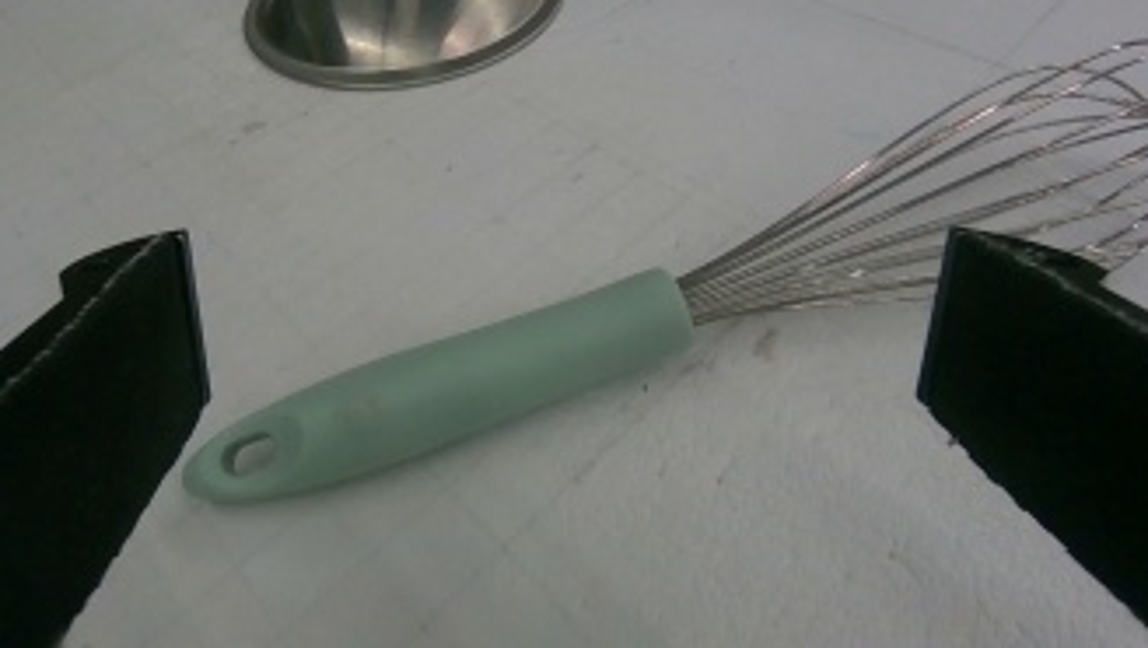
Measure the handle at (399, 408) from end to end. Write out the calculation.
Actual size ~ 12.5 cm
Endpoints: (182, 481), (687, 313)
Size in pixels = sqrt((687 - 182)**2 + (481 - 313)**2) = 532 px
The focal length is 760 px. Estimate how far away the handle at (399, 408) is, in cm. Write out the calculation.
Depth = focal length * actual size / size in pixels = 760 * 12.5 / 532 = 17.9 cm
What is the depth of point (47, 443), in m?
0.063
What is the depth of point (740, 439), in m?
0.182
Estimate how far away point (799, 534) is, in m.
0.165
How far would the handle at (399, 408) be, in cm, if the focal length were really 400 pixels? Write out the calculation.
Depth = focal length * actual size / size in pixels = 400 * 12.5 / 532 = 9.4 cm
